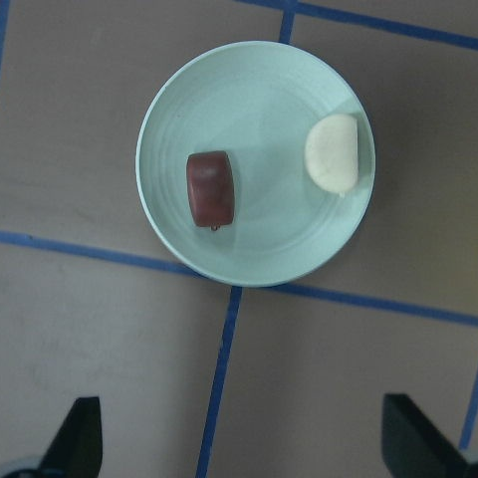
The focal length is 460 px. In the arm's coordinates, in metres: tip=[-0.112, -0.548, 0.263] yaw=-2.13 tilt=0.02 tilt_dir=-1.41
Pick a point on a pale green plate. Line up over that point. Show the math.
Pale green plate: at (250, 99)
Where the gripper would land: (213, 280)
Error right in the picture ≈ 0.034 m
Error up in the picture ≈ 0.158 m
Picture right, in the arm's axes = (cos(yaw), sin(yaw)) = (cos(-2.13), sin(-2.13)) = (-0.531, -0.848)
Picture up, in the arm's axes = (-sin(yaw), cos(yaw)) = (0.848, -0.531)
Move = error right × picture right + error up × picture up = 0.034 × (-0.531, -0.848) + 0.158 × (0.848, -0.531) = (0.116, -0.113) m
New position = tip + move = (-0.112, -0.548) + (0.116, -0.113) = (0.004, -0.661) m
Length of the move = √(0.116² + (-0.113)²) = 0.162 m
Lined up before the move (within 0.02 m)? 0.162 ≥ 0.02, so no
